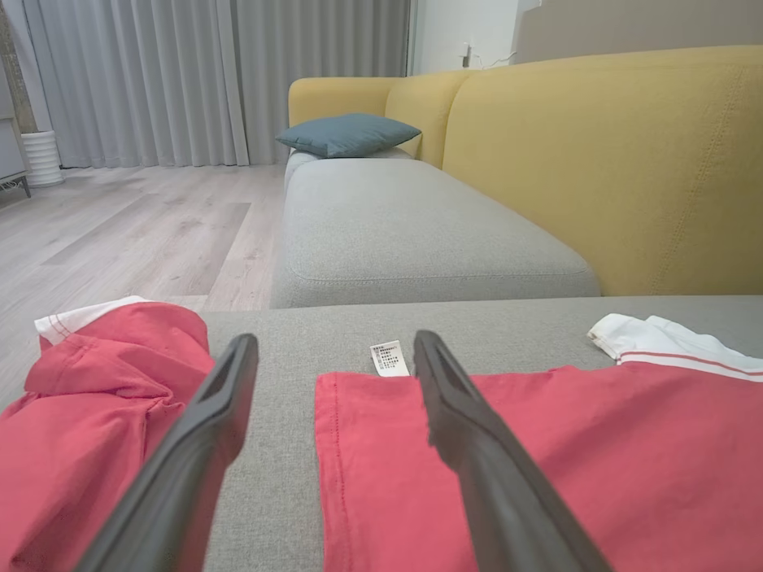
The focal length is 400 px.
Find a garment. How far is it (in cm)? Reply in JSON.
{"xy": [689, 448], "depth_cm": 25.4}
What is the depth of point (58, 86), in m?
3.214
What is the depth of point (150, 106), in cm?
333.5
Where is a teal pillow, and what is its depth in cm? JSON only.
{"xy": [353, 135], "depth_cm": 162.9}
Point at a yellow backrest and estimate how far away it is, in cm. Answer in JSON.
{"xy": [668, 153], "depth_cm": 58.2}
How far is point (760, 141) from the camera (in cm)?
51.1
